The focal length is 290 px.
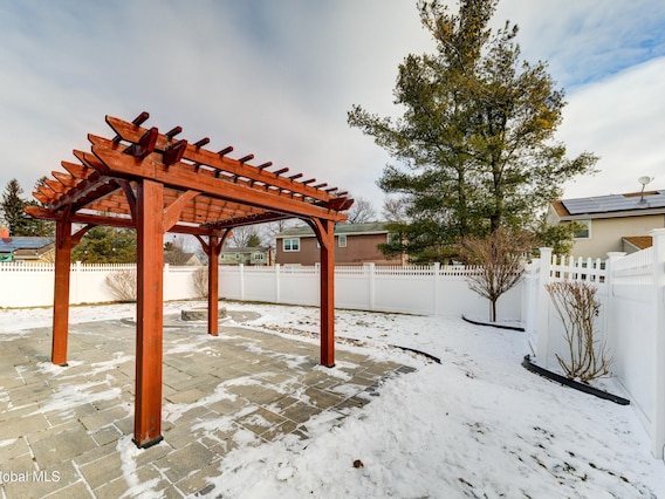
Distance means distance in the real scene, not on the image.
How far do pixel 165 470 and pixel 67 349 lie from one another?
412 centimetres

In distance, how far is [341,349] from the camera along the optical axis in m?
5.30

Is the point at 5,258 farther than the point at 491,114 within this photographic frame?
Yes

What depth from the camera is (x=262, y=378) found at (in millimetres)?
3793

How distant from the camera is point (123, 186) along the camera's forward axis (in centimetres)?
246

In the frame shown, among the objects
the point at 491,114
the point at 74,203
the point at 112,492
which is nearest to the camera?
the point at 112,492

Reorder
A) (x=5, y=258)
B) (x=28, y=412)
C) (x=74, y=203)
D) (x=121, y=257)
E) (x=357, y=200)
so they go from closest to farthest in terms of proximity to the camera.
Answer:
1. (x=28, y=412)
2. (x=74, y=203)
3. (x=5, y=258)
4. (x=121, y=257)
5. (x=357, y=200)

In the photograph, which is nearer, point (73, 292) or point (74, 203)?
point (74, 203)

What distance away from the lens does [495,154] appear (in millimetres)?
9907

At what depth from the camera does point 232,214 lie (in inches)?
201

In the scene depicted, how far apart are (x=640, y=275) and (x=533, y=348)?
3.01 meters

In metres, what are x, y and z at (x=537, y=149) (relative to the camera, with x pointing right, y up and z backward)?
(6.72, 3.29, -10.04)

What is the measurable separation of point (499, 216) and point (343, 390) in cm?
873

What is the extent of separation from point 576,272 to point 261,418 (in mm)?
4725

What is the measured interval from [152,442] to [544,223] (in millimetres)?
12001

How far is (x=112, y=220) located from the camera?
4.59m

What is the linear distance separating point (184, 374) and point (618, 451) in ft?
15.0

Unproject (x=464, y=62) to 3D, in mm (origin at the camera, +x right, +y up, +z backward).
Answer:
(4318, 6187, -9972)

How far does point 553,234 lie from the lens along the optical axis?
994cm

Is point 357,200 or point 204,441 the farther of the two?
point 357,200

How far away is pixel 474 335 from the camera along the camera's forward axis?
21.9 feet

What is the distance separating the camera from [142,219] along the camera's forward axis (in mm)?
2311

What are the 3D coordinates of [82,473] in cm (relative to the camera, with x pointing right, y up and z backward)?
(-174, -155, -193)
